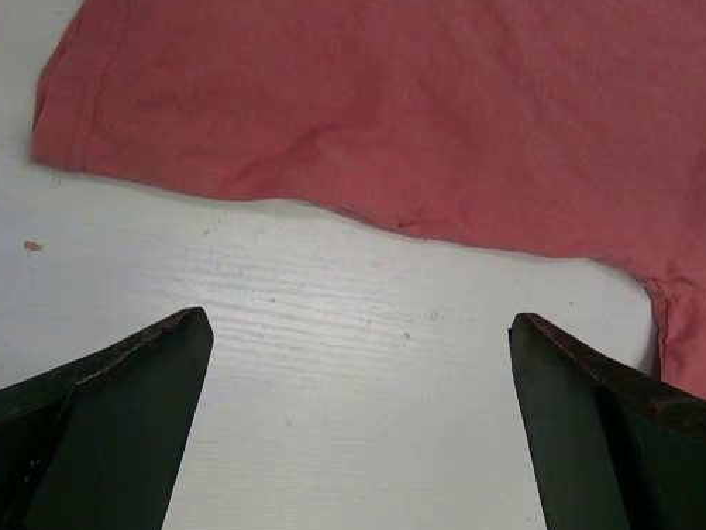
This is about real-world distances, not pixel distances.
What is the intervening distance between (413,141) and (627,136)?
0.481ft

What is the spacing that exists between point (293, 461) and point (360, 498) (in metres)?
0.05

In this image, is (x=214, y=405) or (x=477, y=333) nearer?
(x=214, y=405)

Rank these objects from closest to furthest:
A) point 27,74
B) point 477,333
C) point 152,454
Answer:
point 152,454, point 27,74, point 477,333

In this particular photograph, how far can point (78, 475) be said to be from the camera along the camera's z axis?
90mm

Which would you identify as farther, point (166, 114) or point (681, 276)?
point (681, 276)

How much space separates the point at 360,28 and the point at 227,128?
0.08 metres

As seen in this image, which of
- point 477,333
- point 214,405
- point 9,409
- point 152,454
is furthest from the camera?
point 477,333

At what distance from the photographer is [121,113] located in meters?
0.23

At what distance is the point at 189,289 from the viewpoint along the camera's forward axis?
0.869 ft

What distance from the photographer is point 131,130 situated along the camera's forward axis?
238 millimetres

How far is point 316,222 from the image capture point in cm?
27.9

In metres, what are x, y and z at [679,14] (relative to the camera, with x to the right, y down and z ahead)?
(0.199, -0.152, 0.324)

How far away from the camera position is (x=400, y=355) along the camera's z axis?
0.31m

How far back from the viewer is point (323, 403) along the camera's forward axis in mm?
303

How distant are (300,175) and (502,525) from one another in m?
0.27

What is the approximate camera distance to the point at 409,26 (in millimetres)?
271

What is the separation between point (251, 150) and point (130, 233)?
0.07 meters

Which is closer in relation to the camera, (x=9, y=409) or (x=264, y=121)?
(x=9, y=409)

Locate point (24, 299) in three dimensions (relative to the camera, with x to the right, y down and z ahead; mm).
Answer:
(-141, 15, 242)

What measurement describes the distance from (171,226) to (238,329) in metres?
0.06

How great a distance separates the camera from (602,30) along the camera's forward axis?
309 millimetres

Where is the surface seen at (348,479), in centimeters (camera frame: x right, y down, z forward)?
(-0.2, 12.4, 32.0)
